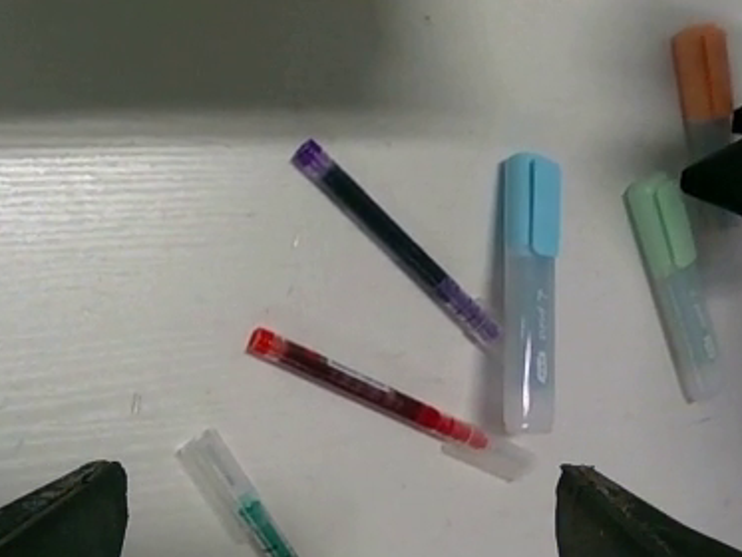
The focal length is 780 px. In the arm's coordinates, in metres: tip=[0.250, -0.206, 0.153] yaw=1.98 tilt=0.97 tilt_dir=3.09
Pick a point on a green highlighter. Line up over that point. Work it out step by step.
Green highlighter: pixel (655, 201)
Spot straight below the gripper: (135, 425)
Offset right in the image ≈ 0.235 m
Offset up in the image ≈ 0.095 m
Image right, in the arm's axes = (cos(yaw), sin(yaw)) = (cos(1.98), sin(1.98)) = (-0.398, 0.917)
Image up, in the arm's axes = (-sin(yaw), cos(yaw)) = (-0.917, -0.398)
Move = offset right × image right + offset up × image up = 0.235 × (-0.398, 0.917) + 0.095 × (-0.917, -0.398) = (-0.181, 0.178) m
Goal = tip + move = (0.250, -0.206) + (-0.181, 0.178) = (0.069, -0.028) m
Length of the move = √((-0.181)² + 0.178²) = 0.254 m
Already lined up (within 0.02 m)? 0.254 ≥ 0.02, so no
